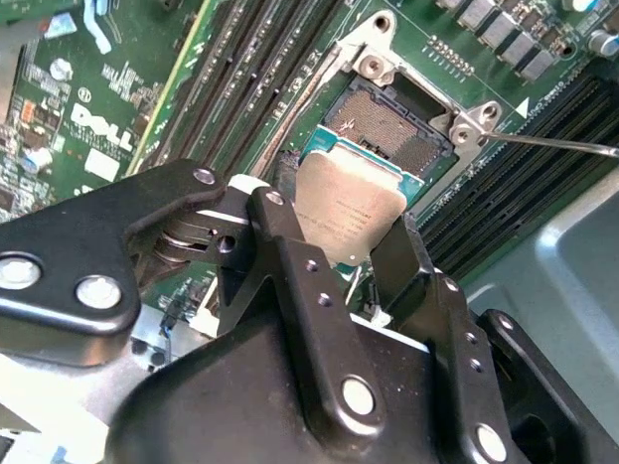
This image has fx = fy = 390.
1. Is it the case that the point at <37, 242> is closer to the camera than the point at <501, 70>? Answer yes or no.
Yes.
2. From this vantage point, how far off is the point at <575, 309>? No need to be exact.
16 cm.
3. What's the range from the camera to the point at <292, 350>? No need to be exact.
7 cm.
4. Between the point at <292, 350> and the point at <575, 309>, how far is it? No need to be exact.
14 cm.
